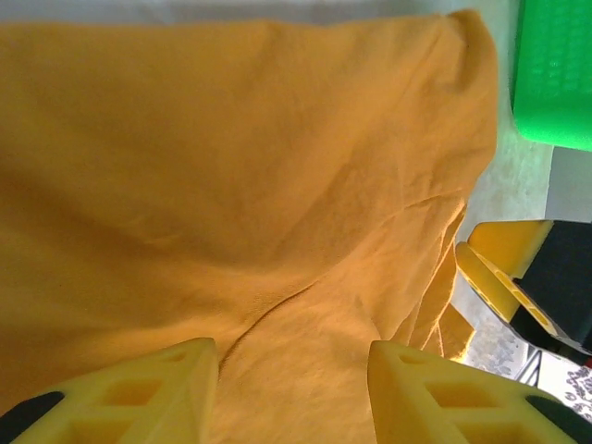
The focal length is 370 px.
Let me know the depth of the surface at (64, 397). Maybe 0.06 metres.
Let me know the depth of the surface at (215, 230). Maybe 0.12 metres.
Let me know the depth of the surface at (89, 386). Maybe 0.07 metres.
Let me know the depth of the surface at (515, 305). Maybe 0.24 metres.
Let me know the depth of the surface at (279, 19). Maybe 0.14 metres.
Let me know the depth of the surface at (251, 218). Maybe 0.12 metres.
